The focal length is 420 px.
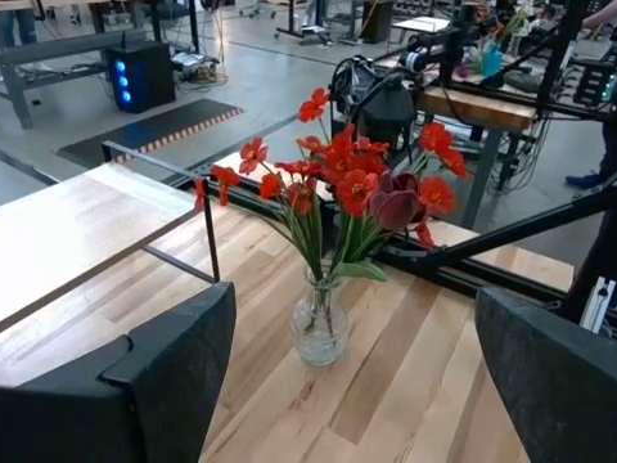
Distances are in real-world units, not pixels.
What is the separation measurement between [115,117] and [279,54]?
251.5 centimetres

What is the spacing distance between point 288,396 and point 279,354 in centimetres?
6.4

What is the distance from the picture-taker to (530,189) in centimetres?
249.7

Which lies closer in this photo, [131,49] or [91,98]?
[131,49]

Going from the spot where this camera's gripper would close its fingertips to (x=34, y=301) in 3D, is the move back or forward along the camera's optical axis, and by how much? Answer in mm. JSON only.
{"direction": "forward", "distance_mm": 291}

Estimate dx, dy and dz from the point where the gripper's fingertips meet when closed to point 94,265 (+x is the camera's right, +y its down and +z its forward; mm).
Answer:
(-241, 16, 339)

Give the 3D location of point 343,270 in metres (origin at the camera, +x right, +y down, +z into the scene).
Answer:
(0.035, 0.038, 0.406)

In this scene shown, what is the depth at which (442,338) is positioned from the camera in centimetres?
57.1

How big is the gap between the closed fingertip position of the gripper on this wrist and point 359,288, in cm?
54.9

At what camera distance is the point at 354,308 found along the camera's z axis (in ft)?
2.017

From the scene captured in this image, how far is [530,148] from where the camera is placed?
266.7 centimetres

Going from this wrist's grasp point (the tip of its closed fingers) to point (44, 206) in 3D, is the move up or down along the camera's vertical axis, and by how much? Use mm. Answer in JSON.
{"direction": "up", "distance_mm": 52}

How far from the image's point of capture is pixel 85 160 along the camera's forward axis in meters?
2.756

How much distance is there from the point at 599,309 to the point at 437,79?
4.039 ft

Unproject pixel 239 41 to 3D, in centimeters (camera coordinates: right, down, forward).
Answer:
(-88.5, -245.4, 542.2)

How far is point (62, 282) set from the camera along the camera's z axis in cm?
42.3

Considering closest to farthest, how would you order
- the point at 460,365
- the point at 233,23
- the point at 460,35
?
the point at 460,365
the point at 460,35
the point at 233,23

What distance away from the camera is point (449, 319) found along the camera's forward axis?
1.972ft

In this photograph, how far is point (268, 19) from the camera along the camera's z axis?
19.703 ft

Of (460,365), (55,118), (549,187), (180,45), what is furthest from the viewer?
(180,45)

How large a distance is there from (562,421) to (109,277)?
0.674 m

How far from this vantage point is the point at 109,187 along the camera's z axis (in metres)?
0.582

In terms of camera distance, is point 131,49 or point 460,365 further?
point 131,49

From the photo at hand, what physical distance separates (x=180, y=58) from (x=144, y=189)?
3.961m

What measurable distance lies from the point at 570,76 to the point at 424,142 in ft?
6.804

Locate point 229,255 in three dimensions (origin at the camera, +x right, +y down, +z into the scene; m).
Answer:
(-0.132, 0.040, 0.705)

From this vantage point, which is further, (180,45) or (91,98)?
(180,45)
